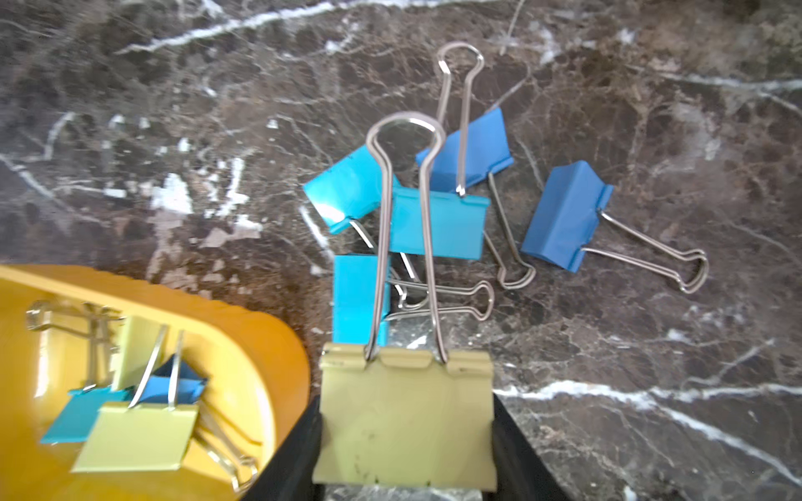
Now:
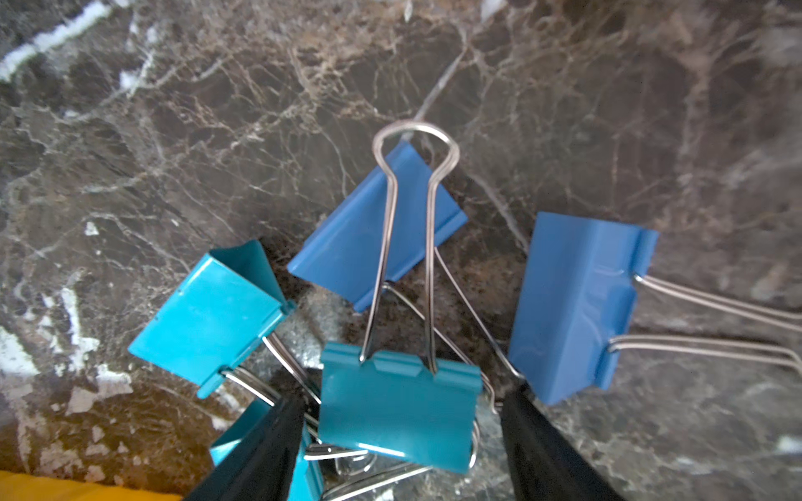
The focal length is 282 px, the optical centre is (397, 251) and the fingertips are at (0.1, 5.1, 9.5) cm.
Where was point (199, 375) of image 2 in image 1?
[336, 217]
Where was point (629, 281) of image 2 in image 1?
[595, 214]
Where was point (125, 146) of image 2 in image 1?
[316, 80]
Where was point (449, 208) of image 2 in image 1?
[506, 152]
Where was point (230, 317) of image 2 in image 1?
[368, 183]
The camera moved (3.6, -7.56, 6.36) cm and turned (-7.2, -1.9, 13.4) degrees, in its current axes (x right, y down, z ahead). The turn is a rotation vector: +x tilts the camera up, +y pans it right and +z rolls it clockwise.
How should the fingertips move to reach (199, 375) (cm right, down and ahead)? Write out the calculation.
In image 1: (336, 217)
Lens distortion: small
Corrected for the turn = (336, 217) rotated by (7.2, 1.9, -13.4) degrees = (334, 195)
Disparity in y = 195 - 375 = -180 px
Pixels from centre = 195 - 251 = -56 px
Depth = (focal length * move down - pixels from centre * move ahead) / disparity = (282 * (-7.56) - (-56) * 6.36) / (-180) = (-2131.92 - (-356.16)) / (-180) = -1775.76 / (-180) = 9.9 cm
Right of the camera: about -6.9 cm
Down from the camera: about 4.1 cm
From the fingertips = (right, down, depth) - fingertips = (-6.9, 4.1, 9.9) - (0.1, 5.1, 9.5) = (-7.0, -1.0, 0.4) cm
Between the fingers? no
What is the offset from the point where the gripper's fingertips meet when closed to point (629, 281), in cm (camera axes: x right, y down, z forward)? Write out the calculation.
In image 1: (595, 214)
Lens distortion: small
Corrected for the turn = (595, 214) rotated by (7.2, 1.9, -13.4) degrees = (598, 127)
Disparity in y = 127 - 281 = -154 px
Pixels from centre = 127 - 251 = -124 px
Depth = (focal length * move down - pixels from centre * move ahead) / disparity = (282 * (-7.56) - (-124) * 6.36) / (-154) = (-2131.92 - (-788.64)) / (-154) = -1343.28 / (-154) = 8.7 cm
Right of the camera = (x - centre x) * depth / focal length = (629 - 397) * 8.7 / 282 = 7.2 cm
Down from the camera = (y - centre y) * depth / focal length = (281 - 251) * 8.7 / 282 = 0.9 cm
From the fingertips = (right, down, depth) - fingertips = (7.2, 0.9, 8.7) - (0.1, 5.1, 9.5) = (7.1, -4.2, -0.8) cm
Between the fingers? no
